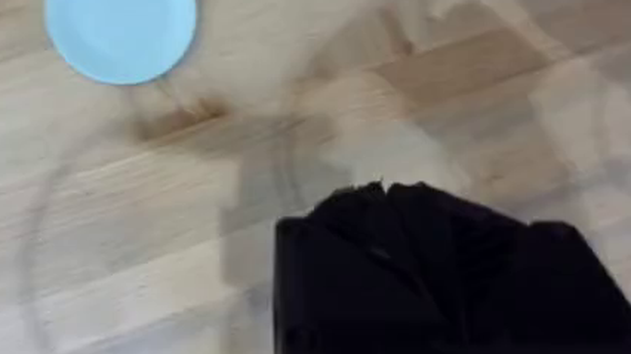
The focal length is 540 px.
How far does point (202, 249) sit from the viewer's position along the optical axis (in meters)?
0.427

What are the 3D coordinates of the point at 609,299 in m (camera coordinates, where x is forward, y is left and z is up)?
(0.146, -0.074, -0.031)

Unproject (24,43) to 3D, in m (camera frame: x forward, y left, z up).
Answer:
(0.395, 0.225, 0.103)

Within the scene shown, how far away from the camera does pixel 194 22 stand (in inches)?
16.29

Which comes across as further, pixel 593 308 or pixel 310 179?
pixel 310 179

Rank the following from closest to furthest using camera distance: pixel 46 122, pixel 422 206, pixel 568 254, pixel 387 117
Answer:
pixel 568 254 → pixel 422 206 → pixel 46 122 → pixel 387 117

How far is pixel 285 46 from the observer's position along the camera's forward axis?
437mm

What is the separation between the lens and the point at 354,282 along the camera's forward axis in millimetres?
144

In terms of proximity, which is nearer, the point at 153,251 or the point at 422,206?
the point at 422,206

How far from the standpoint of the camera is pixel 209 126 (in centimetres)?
42.6

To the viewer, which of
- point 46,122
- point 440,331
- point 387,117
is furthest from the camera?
point 387,117

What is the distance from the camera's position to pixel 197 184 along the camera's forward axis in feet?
1.394

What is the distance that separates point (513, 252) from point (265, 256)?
295 millimetres

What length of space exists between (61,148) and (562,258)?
0.363 metres

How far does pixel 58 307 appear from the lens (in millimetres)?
405

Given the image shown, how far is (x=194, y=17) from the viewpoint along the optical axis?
1.355ft

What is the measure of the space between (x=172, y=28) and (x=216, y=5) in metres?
0.042

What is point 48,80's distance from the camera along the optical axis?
1.310 feet

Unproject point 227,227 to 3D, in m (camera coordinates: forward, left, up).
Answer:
(0.430, 0.071, -0.040)

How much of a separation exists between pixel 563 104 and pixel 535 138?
0.040 meters

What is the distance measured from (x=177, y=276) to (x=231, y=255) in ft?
0.152

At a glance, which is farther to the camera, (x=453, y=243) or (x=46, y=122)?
(x=46, y=122)

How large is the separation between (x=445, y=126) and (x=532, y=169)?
0.282ft
